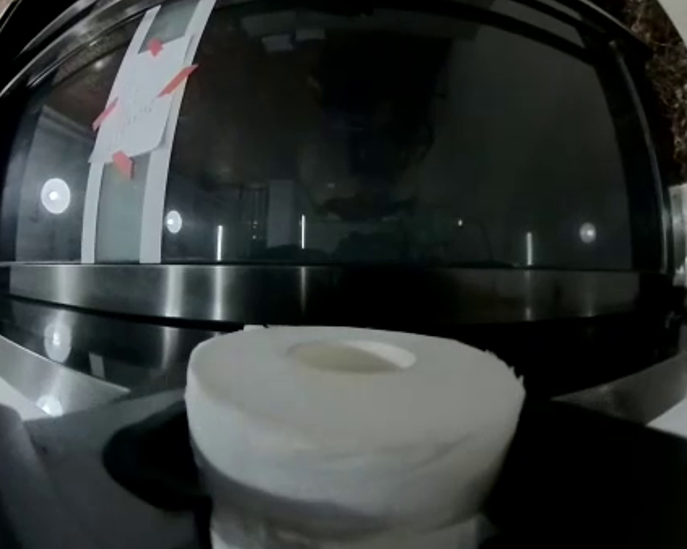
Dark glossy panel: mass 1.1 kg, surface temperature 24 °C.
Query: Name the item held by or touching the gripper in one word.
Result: Roll
Query: How far is the dark glossy door located at (366, 166) to the spot at pixel (250, 239)? (in millimetres)
Result: 208 mm
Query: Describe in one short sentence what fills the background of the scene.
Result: The background is a dark, reflective glass-like panel with a shiny metallic strip along its bottom.
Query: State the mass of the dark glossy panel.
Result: 1.1 kg
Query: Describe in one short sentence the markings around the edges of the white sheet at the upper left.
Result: The sheet has small strips of red tape around its edges.
